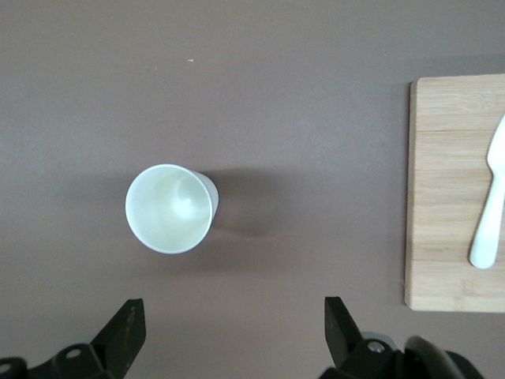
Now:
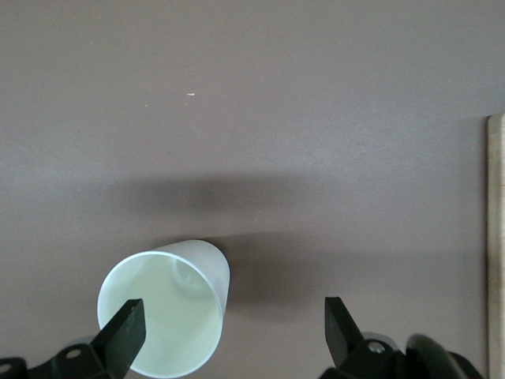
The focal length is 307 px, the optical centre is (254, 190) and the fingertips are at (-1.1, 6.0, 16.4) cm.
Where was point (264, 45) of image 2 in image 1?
[248, 22]
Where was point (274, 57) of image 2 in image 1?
[256, 32]
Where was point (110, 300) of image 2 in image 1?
[134, 203]
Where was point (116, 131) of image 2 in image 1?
[131, 88]
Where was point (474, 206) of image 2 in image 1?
[399, 150]
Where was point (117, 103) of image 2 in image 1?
[132, 65]
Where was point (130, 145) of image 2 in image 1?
[143, 99]
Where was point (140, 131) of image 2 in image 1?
[150, 88]
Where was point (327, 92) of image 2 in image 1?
[295, 61]
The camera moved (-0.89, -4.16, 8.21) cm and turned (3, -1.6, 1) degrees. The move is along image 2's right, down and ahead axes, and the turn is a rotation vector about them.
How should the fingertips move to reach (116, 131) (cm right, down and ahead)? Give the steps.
Match in image 1: (131, 88)
Lens distortion: small
Without the rotation = (131, 88) rotated by (-3, 1.6, -1) degrees = (141, 109)
Disparity in x = 141 - 116 = 25 px
Pixels from centre = 141 - 254 = -113 px
Depth = (focal length * move right - pixels from centre * move ahead) / disparity = (307 * (-0.89) - (-113) * 8.21) / 25 = (-273.23 - (-927.73)) / 25 = 654.5 / 25 = 26.2 cm
Right of the camera = (x - centre x) * depth / focal length = (116 - 254) * 26.2 / 307 = -11.8 cm
Down from the camera = (y - centre y) * depth / focal length = (131 - 190) * 26.2 / 307 = -5.0 cm
From the fingertips = (right, down, depth) - fingertips = (-11.8, -5.0, 26.2) - (-1.1, 6.0, 16.4) = (-10.7, -11.0, 9.8) cm
Between the fingers? no
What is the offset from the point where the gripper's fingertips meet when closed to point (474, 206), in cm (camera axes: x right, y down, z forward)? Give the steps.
Match in image 1: (399, 150)
Lens distortion: small
Without the rotation = (399, 150) rotated by (-3, 1.6, -1) degrees = (408, 163)
Disparity in x = 408 - 474 = -66 px
Pixels from centre = 408 - 254 = 154 px
Depth = (focal length * move right - pixels from centre * move ahead) / disparity = (307 * (-0.89) - 154 * 8.21) / (-66) = (-273.23 - 1264.34) / (-66) = -1537.57 / (-66) = 23.3 cm
Right of the camera: about 17.0 cm
Down from the camera: about 1.2 cm
From the fingertips = (right, down, depth) - fingertips = (17.0, 1.2, 23.3) - (-1.1, 6.0, 16.4) = (18.1, -4.8, 6.9) cm
Between the fingers? no
